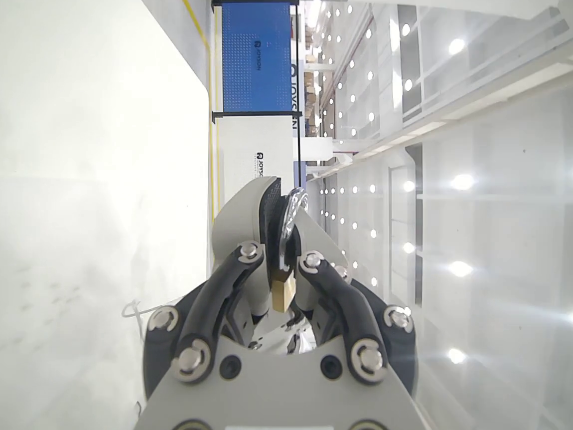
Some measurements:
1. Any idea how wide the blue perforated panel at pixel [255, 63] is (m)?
0.770 m
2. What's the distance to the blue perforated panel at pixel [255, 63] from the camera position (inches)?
104.1 in, roughly.
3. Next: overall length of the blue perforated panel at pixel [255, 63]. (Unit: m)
It comes to about 1.225 m.
